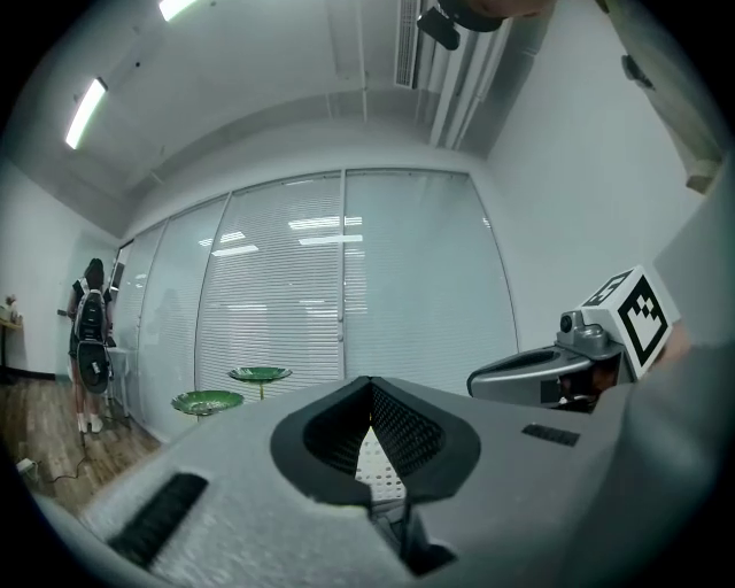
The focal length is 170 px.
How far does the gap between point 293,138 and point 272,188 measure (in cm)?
79.8

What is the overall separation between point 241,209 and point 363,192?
3.334 ft

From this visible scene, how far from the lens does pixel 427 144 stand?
1.318 meters

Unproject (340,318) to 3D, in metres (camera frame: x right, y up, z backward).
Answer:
(-0.154, -0.142, -0.930)

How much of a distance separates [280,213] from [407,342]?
1.242 metres

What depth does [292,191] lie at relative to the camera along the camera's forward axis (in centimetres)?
119.7

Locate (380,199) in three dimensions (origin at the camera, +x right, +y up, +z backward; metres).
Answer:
(0.086, 0.677, -1.161)

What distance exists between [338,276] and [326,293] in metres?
0.121

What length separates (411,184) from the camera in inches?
47.31

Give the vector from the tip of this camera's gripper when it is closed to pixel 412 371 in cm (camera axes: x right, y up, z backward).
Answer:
(22.9, -37.1, -75.9)

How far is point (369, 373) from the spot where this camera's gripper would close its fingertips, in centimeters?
84.8

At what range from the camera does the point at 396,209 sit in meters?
1.133

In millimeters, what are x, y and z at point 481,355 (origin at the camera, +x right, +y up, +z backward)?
(660, -368, -877)

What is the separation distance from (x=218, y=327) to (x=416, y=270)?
4.354 feet

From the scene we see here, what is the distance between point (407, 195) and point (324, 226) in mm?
646

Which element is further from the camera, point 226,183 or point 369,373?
point 226,183

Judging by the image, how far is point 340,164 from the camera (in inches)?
49.18

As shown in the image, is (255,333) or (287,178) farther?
(287,178)

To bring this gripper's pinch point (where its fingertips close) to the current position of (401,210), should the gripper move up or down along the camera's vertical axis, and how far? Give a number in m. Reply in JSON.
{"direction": "up", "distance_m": 0.627}

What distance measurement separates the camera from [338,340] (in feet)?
2.954

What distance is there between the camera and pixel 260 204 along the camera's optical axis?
1171 mm

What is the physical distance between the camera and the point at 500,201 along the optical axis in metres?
1.139

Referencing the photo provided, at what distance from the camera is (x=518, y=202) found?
38.58 inches

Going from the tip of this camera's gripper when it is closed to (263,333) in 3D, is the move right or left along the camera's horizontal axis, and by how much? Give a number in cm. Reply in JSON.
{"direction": "left", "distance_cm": 62.7}

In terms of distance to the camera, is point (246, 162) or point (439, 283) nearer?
point (439, 283)
